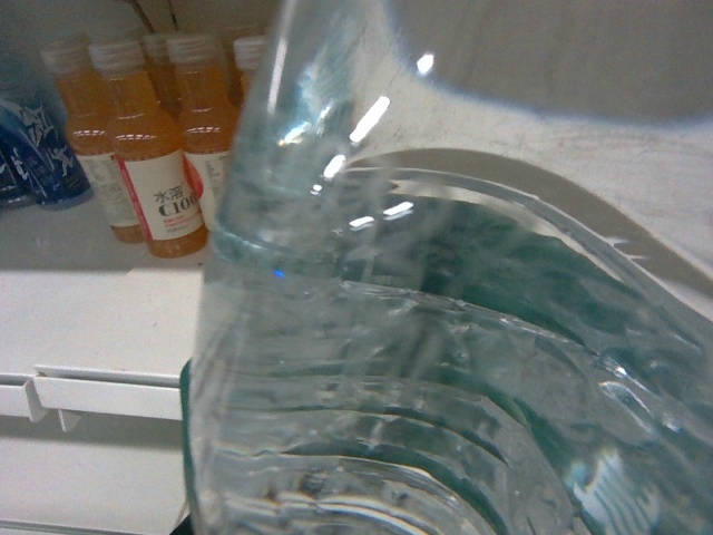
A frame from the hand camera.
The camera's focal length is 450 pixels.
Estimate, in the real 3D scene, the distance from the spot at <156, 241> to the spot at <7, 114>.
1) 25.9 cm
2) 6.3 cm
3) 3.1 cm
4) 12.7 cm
1)

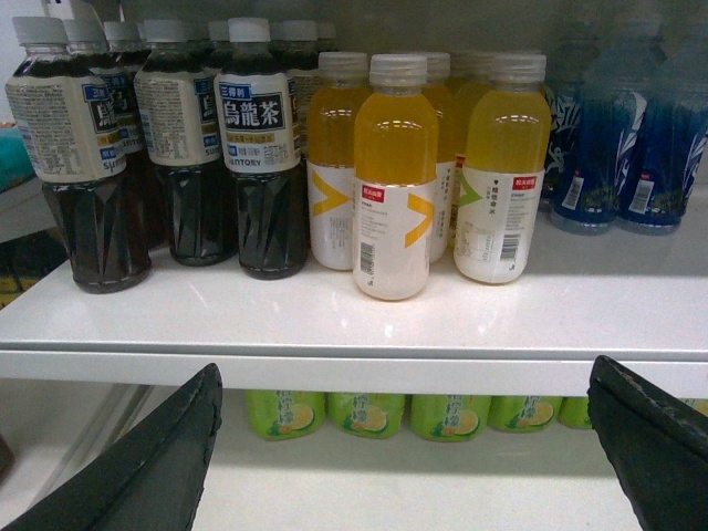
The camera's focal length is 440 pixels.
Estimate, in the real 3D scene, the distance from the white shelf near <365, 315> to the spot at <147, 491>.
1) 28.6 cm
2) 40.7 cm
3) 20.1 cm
1)

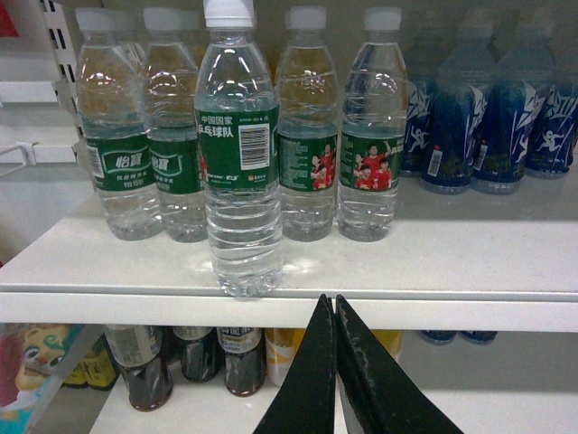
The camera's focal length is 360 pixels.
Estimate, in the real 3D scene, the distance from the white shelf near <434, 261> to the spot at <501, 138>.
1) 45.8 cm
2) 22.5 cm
2)

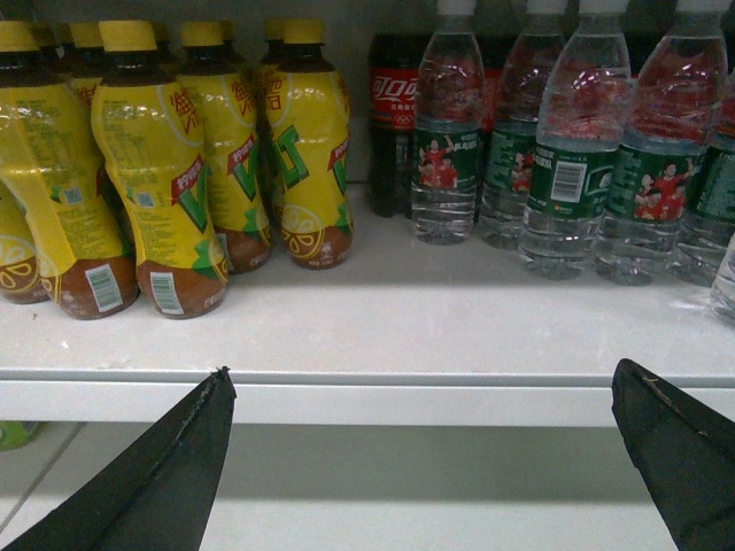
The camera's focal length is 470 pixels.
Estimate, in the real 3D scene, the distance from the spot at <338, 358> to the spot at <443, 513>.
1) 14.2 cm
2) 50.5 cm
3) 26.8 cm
3)

